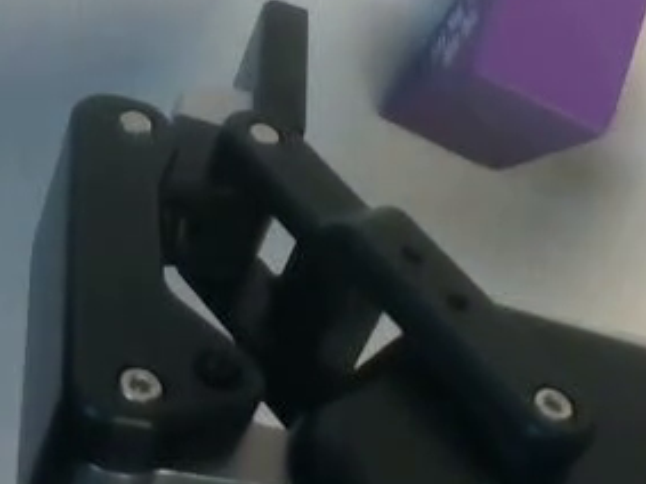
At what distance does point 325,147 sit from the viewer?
285mm

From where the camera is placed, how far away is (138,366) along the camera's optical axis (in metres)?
0.143

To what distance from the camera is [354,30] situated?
0.884 feet

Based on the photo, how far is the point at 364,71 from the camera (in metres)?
0.275

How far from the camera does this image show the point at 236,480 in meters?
0.142

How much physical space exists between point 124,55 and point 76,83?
0.012 m

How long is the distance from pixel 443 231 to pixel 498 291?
2.1 centimetres

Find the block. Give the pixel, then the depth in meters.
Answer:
[528, 19], 0.243 meters

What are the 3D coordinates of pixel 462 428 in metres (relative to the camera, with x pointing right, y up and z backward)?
(0.014, -0.019, -0.143)

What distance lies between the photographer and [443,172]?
0.289 m

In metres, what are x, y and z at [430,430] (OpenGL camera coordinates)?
(0.011, -0.019, -0.142)

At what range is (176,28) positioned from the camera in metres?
0.269

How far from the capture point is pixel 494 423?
0.139 meters
